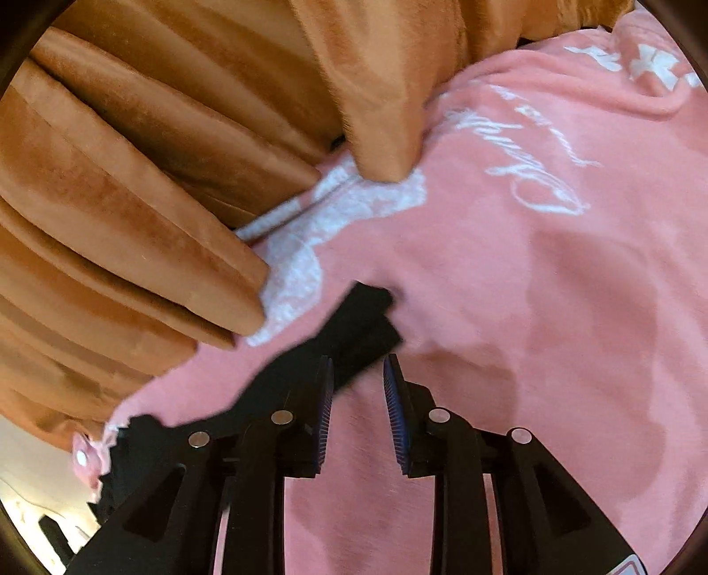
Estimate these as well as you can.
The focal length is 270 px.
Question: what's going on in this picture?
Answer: a black two-fingered gripper is held open over pink fabric with white printing, with folds of orange-brown cloth hanging beside it and a black object behind the fingers.

Question: Say which is nearer to the lens: point (475, 231) or point (180, 384).
Answer: Point (475, 231) is in front.

Question: In this image, which is closer: point (309, 520) or the blanket seen at (310, 248)?
Answer: Point (309, 520) is closest.

Question: What's the 3D distance point (180, 384) to the blanket seen at (310, 248)?
Answer: It comes to 25.3 centimetres.

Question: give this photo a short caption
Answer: gripper over pink printed fabric

